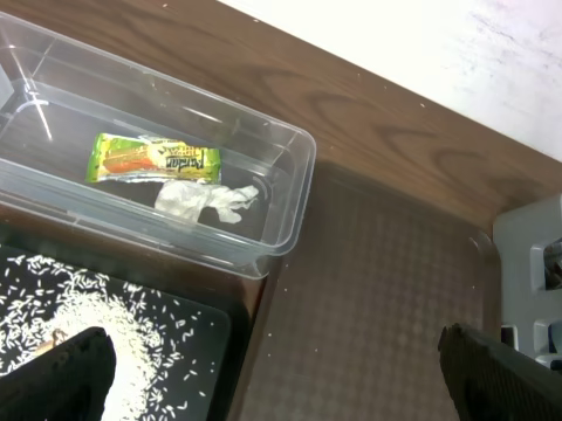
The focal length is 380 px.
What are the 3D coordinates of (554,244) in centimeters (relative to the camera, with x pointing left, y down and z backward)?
(-32.6, 4.1, -45.5)

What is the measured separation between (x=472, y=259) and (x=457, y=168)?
0.458 ft

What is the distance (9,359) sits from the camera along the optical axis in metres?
0.318

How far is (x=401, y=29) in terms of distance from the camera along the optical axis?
0.516 metres

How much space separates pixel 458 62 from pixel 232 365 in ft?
1.630

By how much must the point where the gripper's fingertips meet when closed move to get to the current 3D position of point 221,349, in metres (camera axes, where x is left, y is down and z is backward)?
(0.056, 0.104, -0.280)

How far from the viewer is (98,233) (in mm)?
378

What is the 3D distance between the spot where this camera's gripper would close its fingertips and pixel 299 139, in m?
0.304

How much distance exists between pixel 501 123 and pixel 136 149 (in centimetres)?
55.6

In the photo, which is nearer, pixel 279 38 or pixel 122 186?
pixel 122 186

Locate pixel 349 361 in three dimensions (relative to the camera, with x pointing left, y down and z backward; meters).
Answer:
(-0.074, 0.164, -0.410)

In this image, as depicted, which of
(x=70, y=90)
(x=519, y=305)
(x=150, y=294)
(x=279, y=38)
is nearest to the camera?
(x=150, y=294)

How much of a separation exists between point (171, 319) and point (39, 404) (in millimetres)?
307

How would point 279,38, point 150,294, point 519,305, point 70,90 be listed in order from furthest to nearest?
point 279,38
point 519,305
point 70,90
point 150,294

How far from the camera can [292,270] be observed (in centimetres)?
42.7

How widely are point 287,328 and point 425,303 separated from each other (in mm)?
182

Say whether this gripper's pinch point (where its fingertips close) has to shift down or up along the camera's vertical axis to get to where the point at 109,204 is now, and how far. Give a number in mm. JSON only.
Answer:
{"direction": "up", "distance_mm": 39}

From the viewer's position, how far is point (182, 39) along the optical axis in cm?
50.3

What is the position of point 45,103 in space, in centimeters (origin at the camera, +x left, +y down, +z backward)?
(25.6, -11.6, -40.5)

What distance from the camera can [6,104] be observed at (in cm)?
38.4

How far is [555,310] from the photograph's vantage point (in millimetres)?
420

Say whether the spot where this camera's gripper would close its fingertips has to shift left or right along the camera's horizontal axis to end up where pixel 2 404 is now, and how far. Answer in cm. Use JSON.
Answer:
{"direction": "left", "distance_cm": 4.7}

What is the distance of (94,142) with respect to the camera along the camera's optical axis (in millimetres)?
409

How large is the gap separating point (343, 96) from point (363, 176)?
129 millimetres

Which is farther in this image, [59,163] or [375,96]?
[375,96]

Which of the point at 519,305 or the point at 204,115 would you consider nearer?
the point at 204,115

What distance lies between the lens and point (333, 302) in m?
0.429
